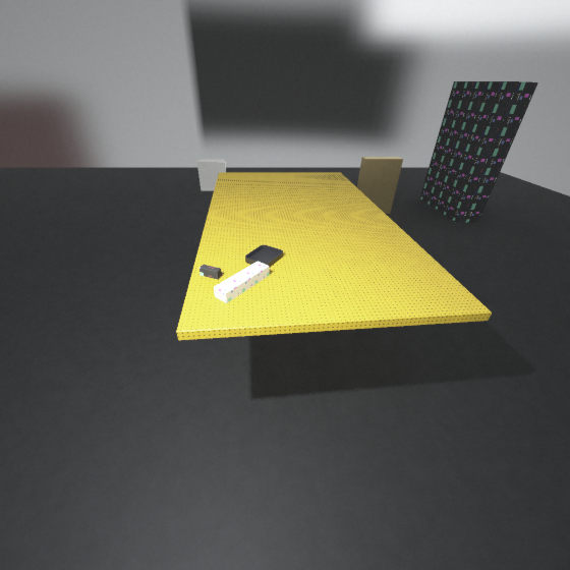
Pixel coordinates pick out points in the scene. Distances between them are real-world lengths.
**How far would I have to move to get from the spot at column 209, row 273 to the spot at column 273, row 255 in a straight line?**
22.1 cm

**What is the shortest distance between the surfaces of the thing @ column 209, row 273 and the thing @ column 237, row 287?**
5.3 cm

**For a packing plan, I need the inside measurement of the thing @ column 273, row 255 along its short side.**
7.9 cm

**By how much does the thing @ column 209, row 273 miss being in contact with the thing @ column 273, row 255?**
10.1 cm

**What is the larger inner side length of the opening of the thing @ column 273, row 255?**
9.9 cm

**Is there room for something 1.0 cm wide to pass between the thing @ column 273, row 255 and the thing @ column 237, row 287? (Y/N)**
Y

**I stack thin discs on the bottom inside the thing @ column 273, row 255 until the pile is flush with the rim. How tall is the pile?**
1.4 cm

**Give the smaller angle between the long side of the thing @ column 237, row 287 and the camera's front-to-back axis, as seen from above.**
36°

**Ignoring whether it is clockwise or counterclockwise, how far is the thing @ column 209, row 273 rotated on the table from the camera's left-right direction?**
20°

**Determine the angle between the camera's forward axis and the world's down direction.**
55°

